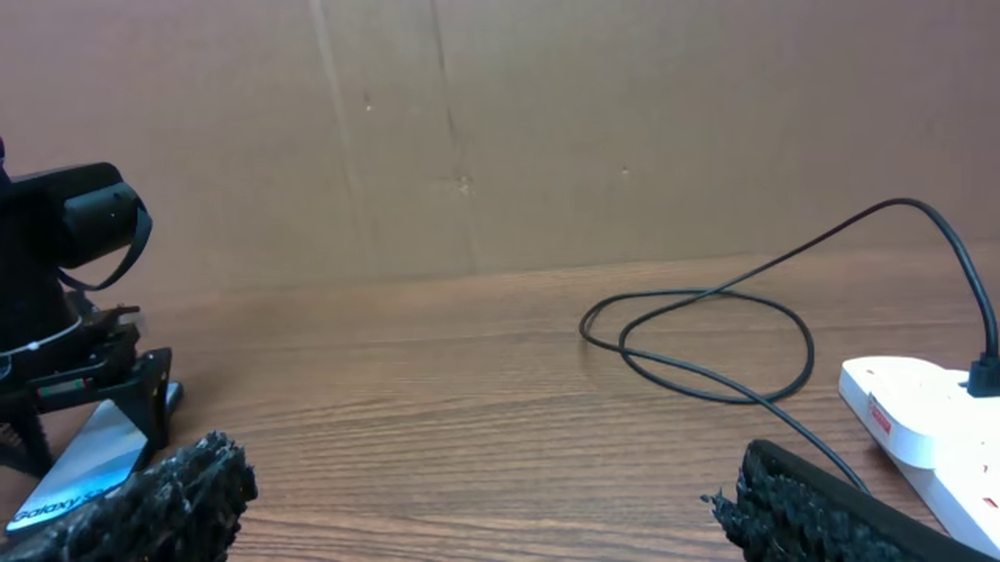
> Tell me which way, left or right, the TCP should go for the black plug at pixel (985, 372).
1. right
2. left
1. right
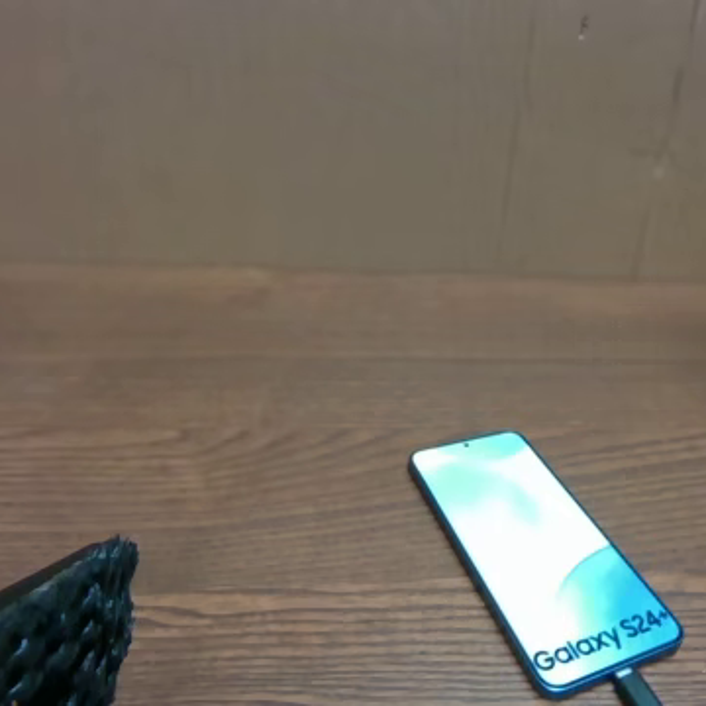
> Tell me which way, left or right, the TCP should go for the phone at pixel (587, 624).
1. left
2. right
2. right
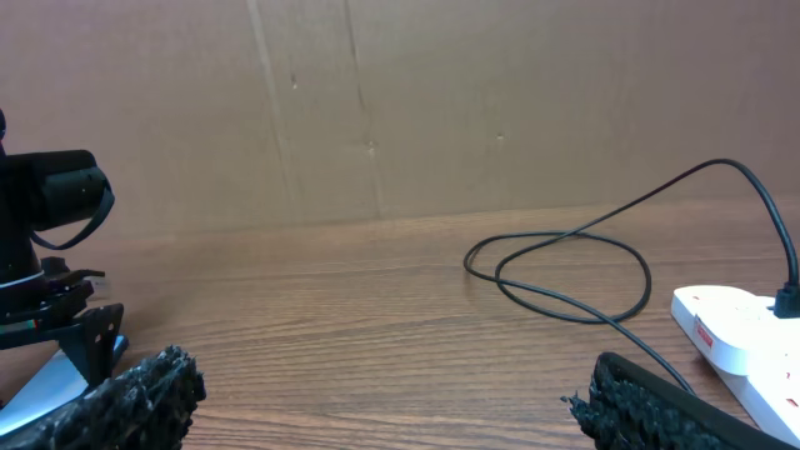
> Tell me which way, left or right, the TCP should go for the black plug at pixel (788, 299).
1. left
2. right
2. right
